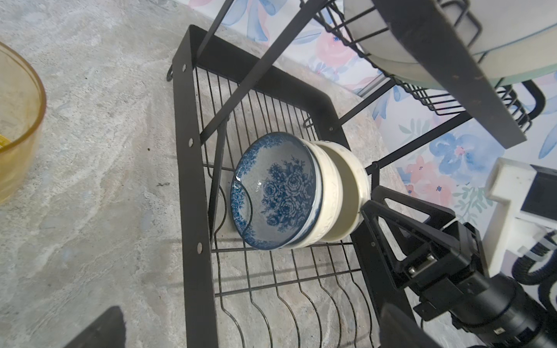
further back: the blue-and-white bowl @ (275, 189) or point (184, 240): the blue-and-white bowl @ (275, 189)
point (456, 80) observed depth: 15.8 centimetres
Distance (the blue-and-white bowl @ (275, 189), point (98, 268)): 19.0 centimetres
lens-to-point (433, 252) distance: 23.7 centimetres
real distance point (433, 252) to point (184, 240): 21.5 centimetres
